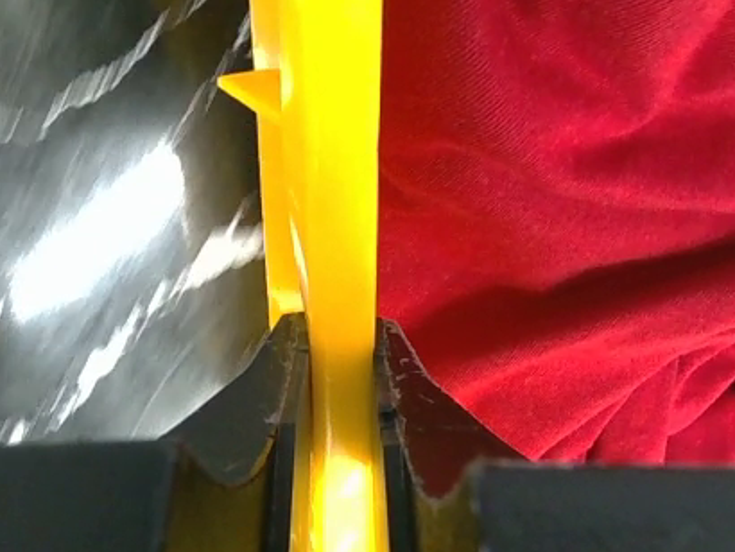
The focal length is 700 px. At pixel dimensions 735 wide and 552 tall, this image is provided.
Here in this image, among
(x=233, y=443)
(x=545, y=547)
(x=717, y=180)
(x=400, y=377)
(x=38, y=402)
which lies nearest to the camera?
(x=545, y=547)

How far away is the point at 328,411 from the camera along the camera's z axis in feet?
0.421

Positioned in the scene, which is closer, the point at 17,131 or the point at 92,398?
the point at 17,131

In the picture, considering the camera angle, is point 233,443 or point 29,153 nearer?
point 233,443

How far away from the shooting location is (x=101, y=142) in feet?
0.678

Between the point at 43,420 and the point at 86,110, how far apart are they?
11.1 centimetres

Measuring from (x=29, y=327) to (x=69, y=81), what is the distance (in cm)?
8.2

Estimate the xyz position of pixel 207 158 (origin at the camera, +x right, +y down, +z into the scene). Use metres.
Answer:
(-0.051, -0.038, 0.221)

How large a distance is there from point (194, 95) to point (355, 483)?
13.3 centimetres

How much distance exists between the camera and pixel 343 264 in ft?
0.404

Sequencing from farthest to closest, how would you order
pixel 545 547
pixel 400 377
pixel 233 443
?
pixel 400 377 > pixel 233 443 > pixel 545 547

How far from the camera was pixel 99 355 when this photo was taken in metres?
0.239

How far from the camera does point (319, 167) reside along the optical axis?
115mm

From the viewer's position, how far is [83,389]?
0.797 ft

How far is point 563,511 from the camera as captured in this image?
0.036 m

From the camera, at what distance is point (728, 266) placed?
0.659 ft

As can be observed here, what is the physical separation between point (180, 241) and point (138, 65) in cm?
5.8

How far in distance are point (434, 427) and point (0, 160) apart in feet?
0.552

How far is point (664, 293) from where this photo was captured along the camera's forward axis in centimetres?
20.0

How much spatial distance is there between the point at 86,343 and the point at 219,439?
6.76 inches

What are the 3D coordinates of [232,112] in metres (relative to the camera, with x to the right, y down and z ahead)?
(-0.043, -0.052, 0.217)

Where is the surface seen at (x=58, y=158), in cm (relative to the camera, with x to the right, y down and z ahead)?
(-9.2, -3.5, 20.5)

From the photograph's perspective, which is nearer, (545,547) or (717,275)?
(545,547)
